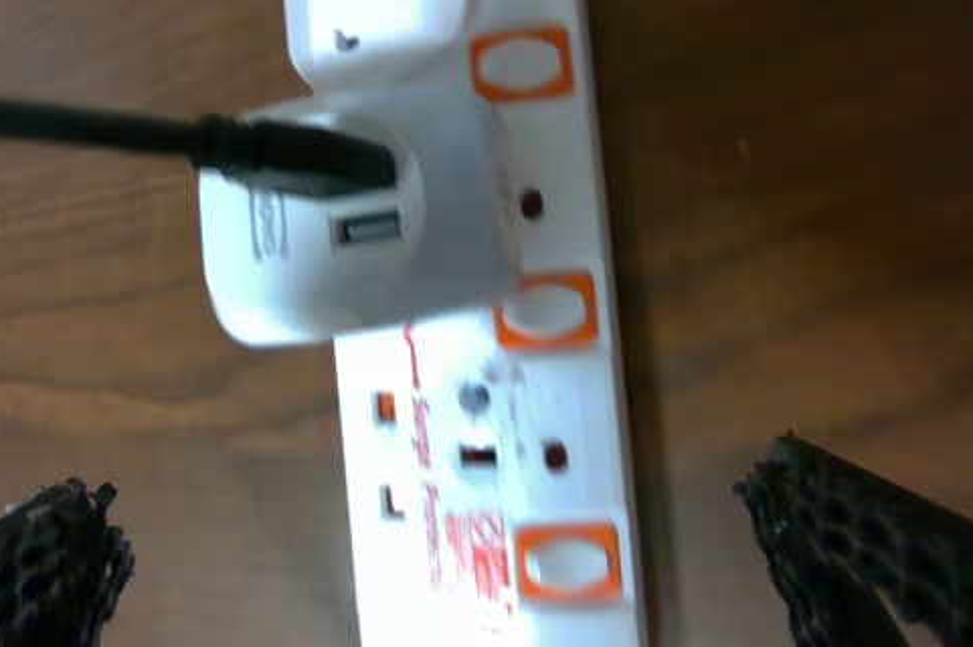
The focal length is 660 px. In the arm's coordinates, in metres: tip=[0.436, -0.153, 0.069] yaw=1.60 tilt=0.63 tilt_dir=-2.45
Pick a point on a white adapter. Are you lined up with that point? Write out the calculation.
White adapter: at (326, 269)
Where the gripper would land if lowered straight down: (506, 450)
Error right in the image: about -0.025 m
Error up in the image: about 0.039 m
Image right, in the arm's axes = (cos(yaw), sin(yaw)) = (cos(1.60), sin(1.60)) = (-0.029, 1.000)
Image up, in the arm's axes = (-sin(yaw), cos(yaw)) = (-1.000, -0.029)
Move = error right * image right + error up * image up = -0.025 * (-0.029, 1.000) + 0.039 * (-1.000, -0.029) = (-0.038, -0.026) m
New position = tip + move = (0.436, -0.153) + (-0.038, -0.026) = (0.398, -0.179) m
Length of the move = sqrt((-0.038)^2 + (-0.026)^2) = 0.046 m
Lined up (within 0.02 m)? 0.046 >= 0.02, so no
